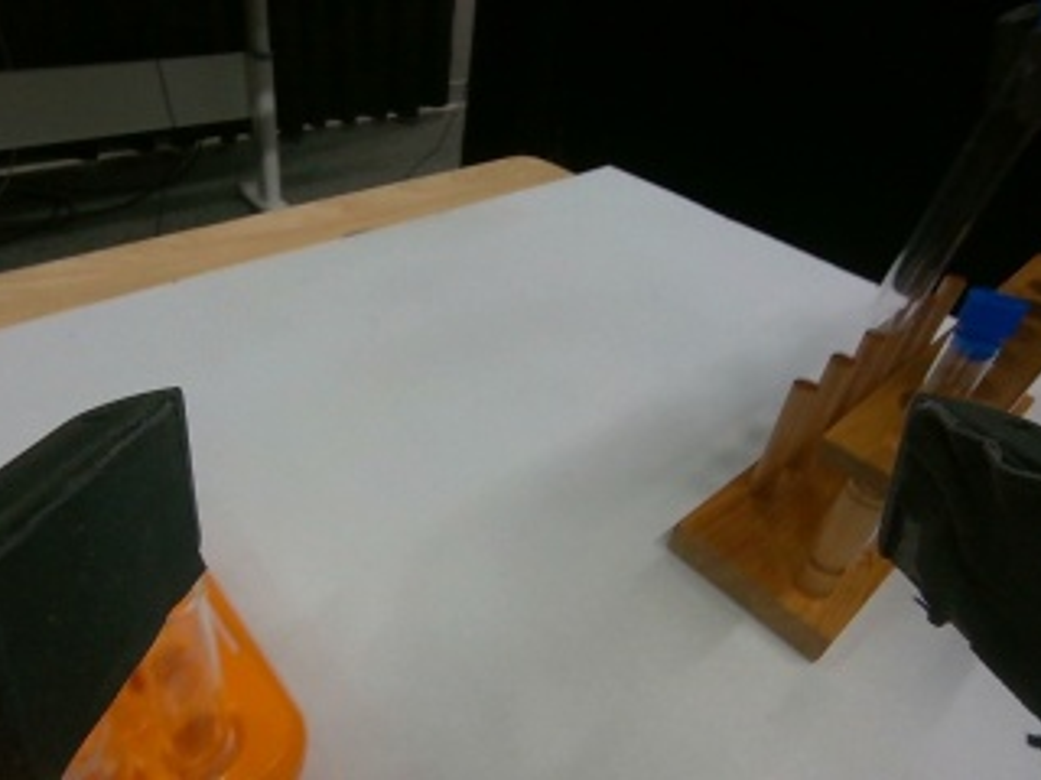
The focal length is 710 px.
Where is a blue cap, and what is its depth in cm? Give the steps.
Pixel: (990, 310)
Edge pixels: (974, 359), (1001, 292)
Apparent size = √((1001 - 974)² + (359 - 292)²) = 72 px
Real size ≈ 2.2 cm
Depth = focal length × real size / apparent size = 710 × 2.2 / 72 = 21.7 cm
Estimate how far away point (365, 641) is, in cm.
24.3
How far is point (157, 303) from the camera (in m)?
0.39
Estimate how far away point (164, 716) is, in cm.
16.4
